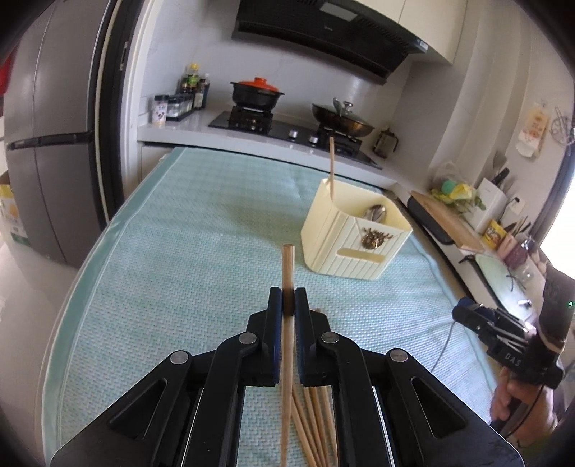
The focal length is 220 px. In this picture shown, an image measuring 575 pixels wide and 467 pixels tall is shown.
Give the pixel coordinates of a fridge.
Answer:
[54,144]

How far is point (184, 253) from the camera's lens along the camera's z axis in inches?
13.01

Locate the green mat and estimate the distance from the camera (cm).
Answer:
[187,252], 33.5 cm

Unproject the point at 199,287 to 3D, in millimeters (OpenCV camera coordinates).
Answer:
(-121, 70, 291)

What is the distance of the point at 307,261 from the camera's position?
388 mm

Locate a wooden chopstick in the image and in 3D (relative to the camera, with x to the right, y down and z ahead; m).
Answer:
(288, 273), at (0.001, 0.022, 0.135)

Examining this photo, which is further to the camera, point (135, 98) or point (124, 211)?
point (135, 98)

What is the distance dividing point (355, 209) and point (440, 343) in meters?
0.326

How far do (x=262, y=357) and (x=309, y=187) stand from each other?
62.3 centimetres

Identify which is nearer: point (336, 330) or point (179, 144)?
point (336, 330)

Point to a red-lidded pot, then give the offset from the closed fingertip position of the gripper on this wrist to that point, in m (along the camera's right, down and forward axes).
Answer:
(256, 93), offset (-0.121, -0.626, 0.638)

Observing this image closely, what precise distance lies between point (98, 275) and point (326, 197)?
0.376 m

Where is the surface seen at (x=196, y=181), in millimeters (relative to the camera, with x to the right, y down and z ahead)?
(-219, -138, 503)

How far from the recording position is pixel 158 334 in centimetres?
21.8

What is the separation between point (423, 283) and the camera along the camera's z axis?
446 millimetres

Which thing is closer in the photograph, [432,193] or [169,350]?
[169,350]

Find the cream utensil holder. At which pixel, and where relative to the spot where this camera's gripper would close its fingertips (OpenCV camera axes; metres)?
(354,239), offset (0.106, -0.032, 0.201)

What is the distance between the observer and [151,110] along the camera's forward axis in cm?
62.7

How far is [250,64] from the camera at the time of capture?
0.923m

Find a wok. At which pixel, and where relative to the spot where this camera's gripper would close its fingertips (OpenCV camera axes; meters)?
[341, 119], offset (0.237, -0.536, 0.691)

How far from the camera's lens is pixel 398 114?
1.109 metres

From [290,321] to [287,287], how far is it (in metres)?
0.020

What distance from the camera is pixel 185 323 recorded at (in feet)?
0.799
